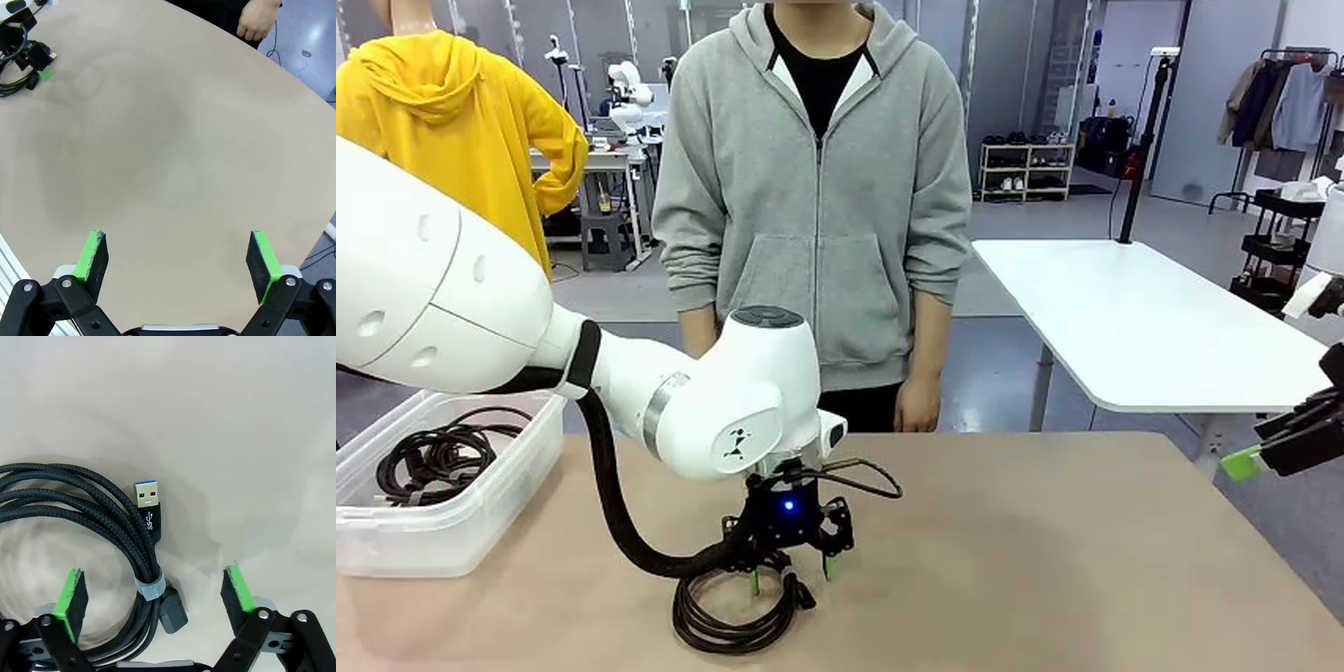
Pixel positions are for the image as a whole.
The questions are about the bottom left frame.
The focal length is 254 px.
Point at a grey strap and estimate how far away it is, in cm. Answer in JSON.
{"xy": [150, 587], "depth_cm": 12.9}
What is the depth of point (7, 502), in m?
0.126
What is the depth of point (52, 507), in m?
0.122
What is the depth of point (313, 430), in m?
0.127
